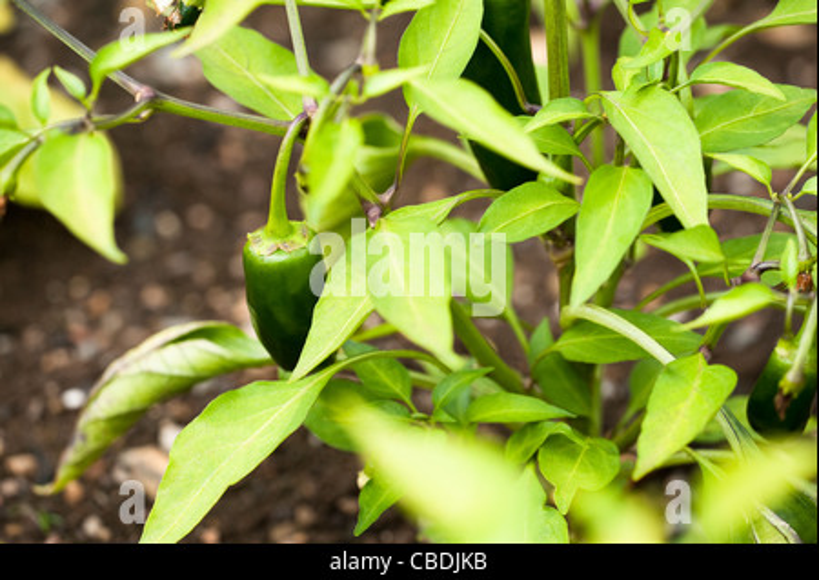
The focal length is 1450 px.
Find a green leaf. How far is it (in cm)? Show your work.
Pixel: (153, 384)
Endpoints: (50, 488), (235, 328)
Size in pixels = sqrt((235 - 50)^2 + (488 - 328)^2) = 245 px
True size ≈ 9.6 cm
Distance from the camera = focal length * true size / size in pixels = 1450 * 9.6 / 245 = 56.8 cm
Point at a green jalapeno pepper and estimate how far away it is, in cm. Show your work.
Pixel: (283, 270)
Endpoints: (283, 368), (297, 117)
Size in pixels = sqrt((297 - 283)^2 + (368 - 117)^2) = 251 px
True size ≈ 8.5 cm
Distance from the camera = focal length * true size / size in pixels = 1450 * 8.5 / 251 = 49.1 cm
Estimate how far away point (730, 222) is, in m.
0.76
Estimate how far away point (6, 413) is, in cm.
69.3
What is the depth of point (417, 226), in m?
0.45
